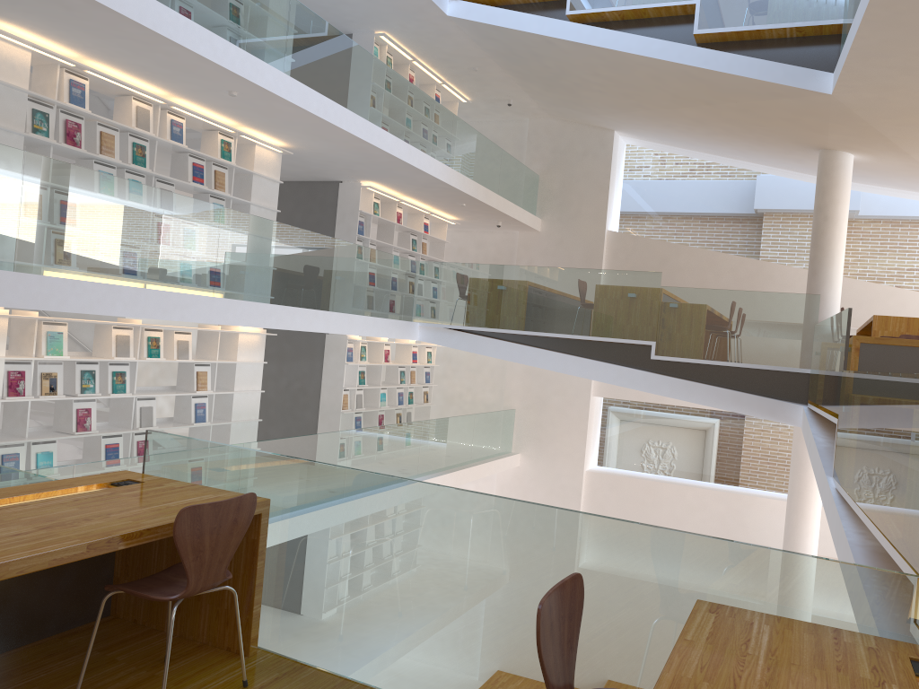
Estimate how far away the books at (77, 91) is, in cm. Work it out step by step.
Endpoints: (77, 80), (77, 106)
Physical size ≈ 21.2 cm
Apparent size = 106 - 80 = 26 px
Focal length ≈ 800 px
Depth = focal length · physical size / apparent size = 800 · 21.2 / 26 = 652.3 cm
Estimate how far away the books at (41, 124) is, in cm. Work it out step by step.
Endpoints: (32, 108), (48, 138)
Physical size ≈ 26.4 cm
Apparent size = √((48 - 32)² + (138 - 108)²) = 34 px
Depth = focal length · physical size / apparent size = 800 · 26.4 / 34 = 621.2 cm
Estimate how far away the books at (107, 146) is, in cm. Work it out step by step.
Endpoints: (107, 132), (107, 156)
Physical size ≈ 20.9 cm
Apparent size = 156 - 132 = 24 px
Depth = focal length · physical size / apparent size = 800 · 20.9 / 24 = 696.7 cm
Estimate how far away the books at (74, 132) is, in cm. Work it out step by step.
Endpoints: (73, 120), (72, 146)
Physical size ≈ 21.8 cm
Apparent size = √((73 - 72)² + (146 - 120)²) = 26 px
Depth = focal length · physical size / apparent size = 800 · 21.8 / 26 = 670.8 cm
